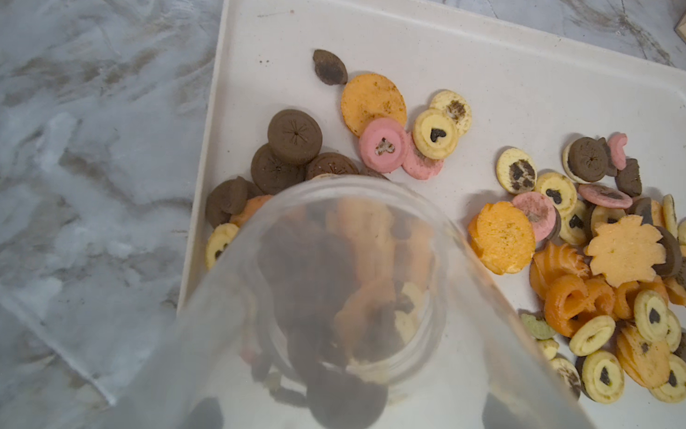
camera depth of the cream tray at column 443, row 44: 213mm
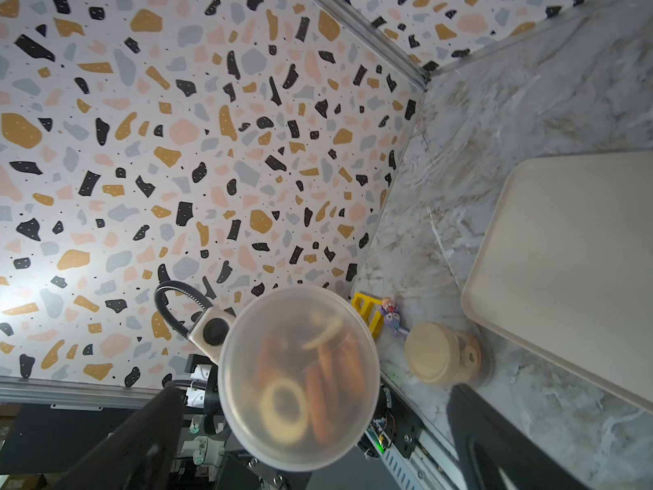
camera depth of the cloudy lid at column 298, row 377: 142mm
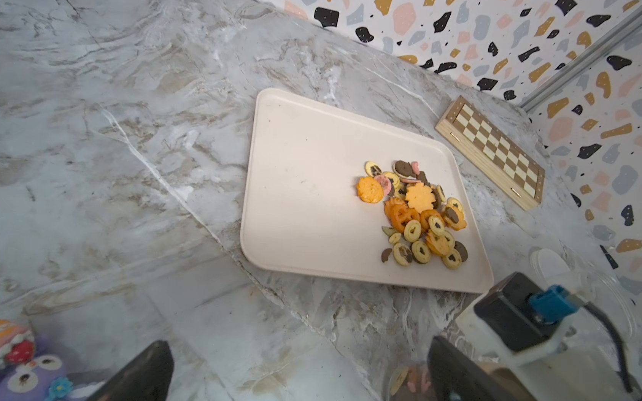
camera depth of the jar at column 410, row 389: 249mm
